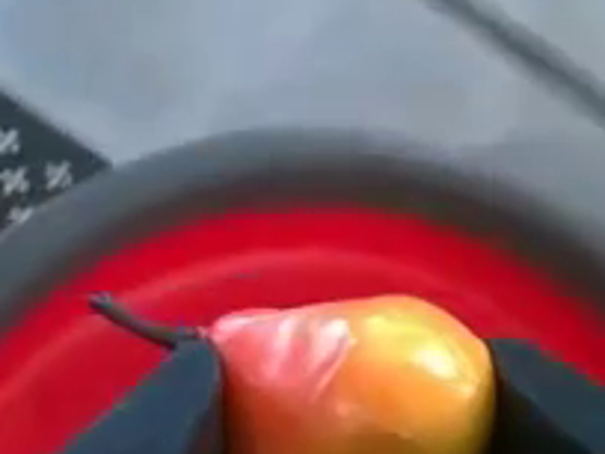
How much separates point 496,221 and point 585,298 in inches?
1.02

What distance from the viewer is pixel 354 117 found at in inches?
65.46

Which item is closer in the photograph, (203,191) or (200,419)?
(200,419)

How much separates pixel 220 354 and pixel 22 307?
0.214 feet

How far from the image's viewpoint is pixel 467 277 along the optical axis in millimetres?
206

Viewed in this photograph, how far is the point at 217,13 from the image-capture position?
163.5cm

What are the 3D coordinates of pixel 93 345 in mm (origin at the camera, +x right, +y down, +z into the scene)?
(-38, 21, 172)

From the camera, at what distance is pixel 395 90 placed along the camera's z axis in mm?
1728

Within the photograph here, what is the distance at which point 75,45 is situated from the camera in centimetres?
148.8

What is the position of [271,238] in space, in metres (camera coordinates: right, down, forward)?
(-0.006, 0.002, 0.190)

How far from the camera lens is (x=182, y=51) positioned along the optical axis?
1.57 metres

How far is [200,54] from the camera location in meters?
1.58

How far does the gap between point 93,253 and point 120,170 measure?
0.051ft

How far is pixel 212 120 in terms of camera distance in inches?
60.55

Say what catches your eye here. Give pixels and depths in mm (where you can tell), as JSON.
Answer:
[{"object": "red collapsible bowl", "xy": [19, 449]}, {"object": "small orange-red toy fruit", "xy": [348, 428], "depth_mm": 89}]

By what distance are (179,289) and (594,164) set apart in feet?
5.86

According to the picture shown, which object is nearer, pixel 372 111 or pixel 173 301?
pixel 173 301

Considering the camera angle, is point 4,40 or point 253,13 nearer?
point 4,40
